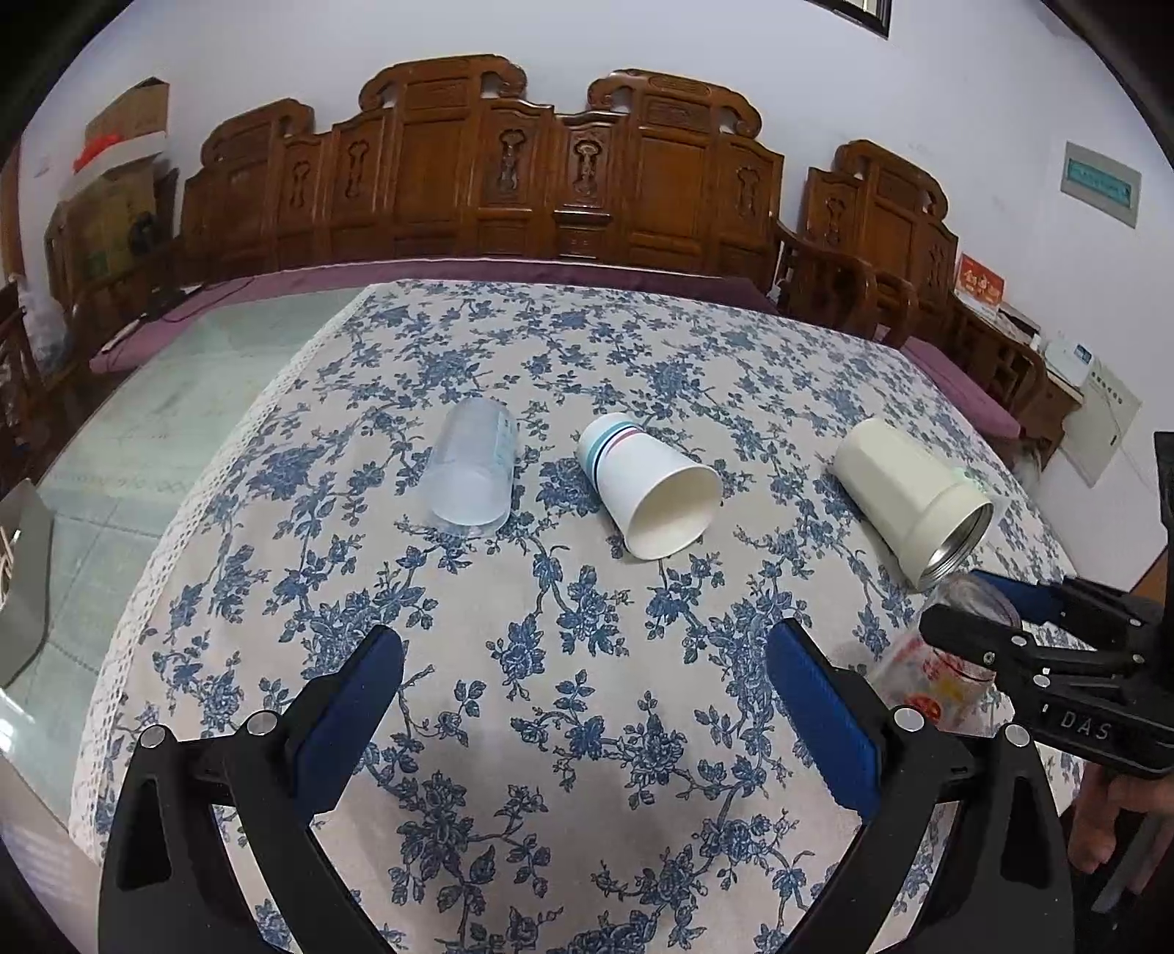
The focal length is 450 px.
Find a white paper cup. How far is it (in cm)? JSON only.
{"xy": [651, 494], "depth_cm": 24.8}
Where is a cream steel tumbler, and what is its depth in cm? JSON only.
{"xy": [915, 502], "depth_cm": 26.5}
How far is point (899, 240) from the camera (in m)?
1.10
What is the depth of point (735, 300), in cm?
106.6
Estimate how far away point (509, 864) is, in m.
0.15
